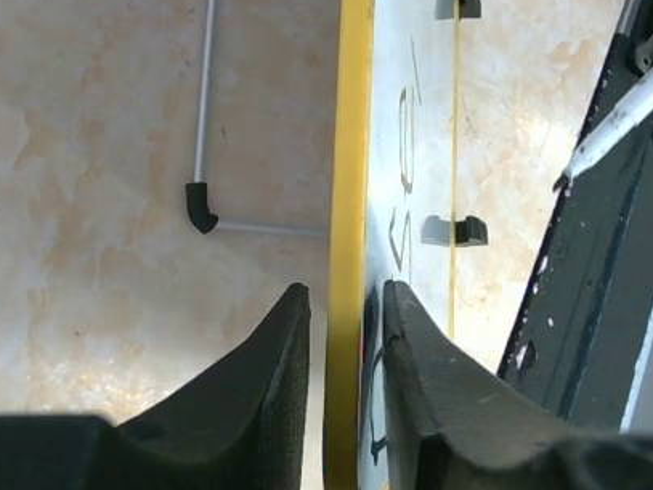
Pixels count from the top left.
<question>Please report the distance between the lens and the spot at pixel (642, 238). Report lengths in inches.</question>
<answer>Roughly 20.7 inches.</answer>
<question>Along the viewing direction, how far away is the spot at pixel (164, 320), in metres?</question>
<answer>Roughly 0.340 metres.</answer>
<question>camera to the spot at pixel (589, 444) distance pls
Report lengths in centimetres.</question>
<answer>Roughly 3.4 centimetres.</answer>
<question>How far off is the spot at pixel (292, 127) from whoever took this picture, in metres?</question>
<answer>Roughly 0.380 metres.</answer>
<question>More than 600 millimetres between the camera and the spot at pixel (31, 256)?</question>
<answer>Nope.</answer>
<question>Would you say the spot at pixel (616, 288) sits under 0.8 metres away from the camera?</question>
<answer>Yep.</answer>
